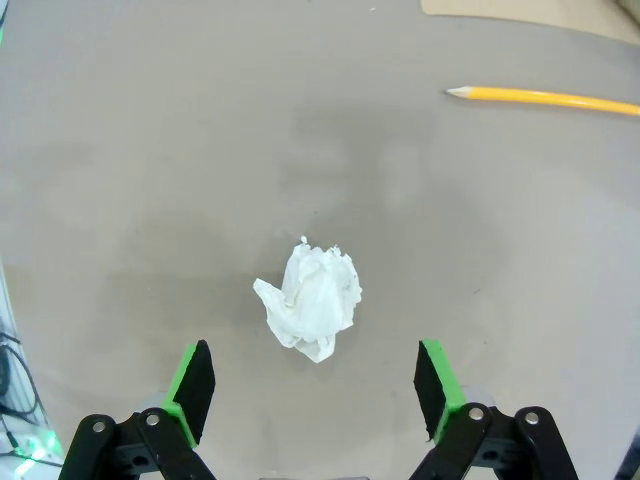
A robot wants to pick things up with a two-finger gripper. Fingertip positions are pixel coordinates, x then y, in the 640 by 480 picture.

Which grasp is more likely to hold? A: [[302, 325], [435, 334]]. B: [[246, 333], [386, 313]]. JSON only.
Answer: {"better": "B", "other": "finger_hits_object"}

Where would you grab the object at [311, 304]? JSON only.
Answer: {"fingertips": [[239, 281], [377, 302]]}

